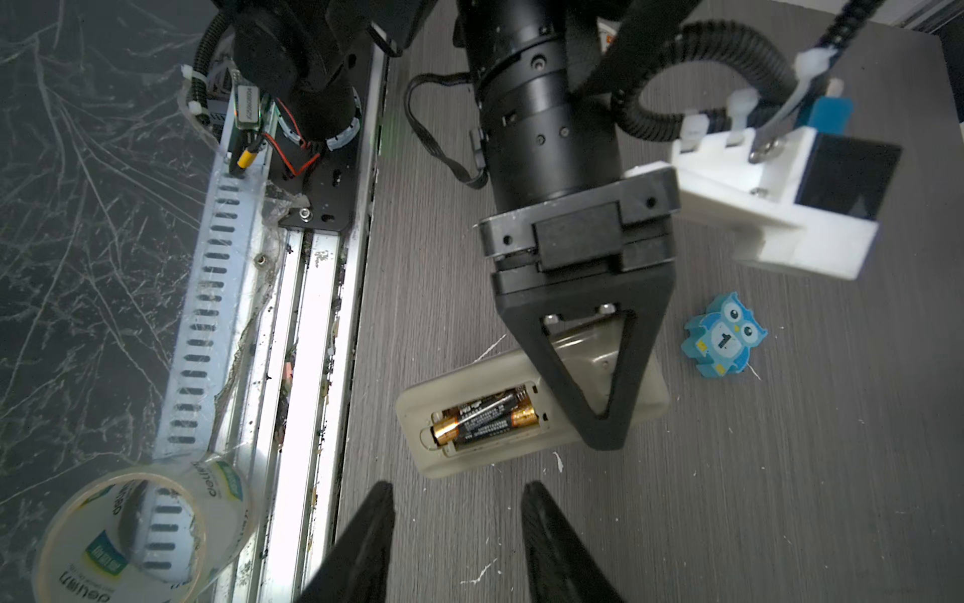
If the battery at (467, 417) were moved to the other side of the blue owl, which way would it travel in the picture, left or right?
right
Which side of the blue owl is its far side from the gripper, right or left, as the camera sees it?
right
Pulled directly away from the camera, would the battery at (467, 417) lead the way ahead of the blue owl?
no
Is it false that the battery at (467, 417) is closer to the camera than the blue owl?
no
